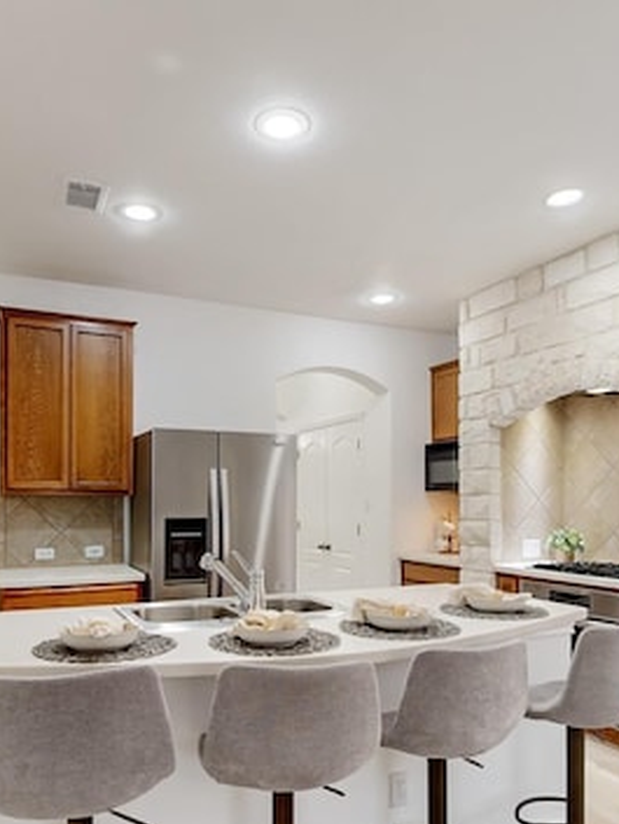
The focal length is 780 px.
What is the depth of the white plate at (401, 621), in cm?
239.3
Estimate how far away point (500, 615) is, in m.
2.753
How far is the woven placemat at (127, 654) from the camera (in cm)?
203.7
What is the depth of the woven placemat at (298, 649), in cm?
216.0
